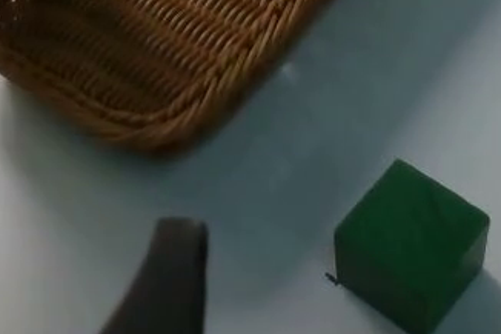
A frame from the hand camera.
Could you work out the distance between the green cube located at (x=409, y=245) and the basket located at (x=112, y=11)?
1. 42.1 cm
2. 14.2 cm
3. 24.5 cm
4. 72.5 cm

3.

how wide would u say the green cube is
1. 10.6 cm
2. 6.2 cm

2.

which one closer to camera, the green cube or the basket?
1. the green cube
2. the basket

1.

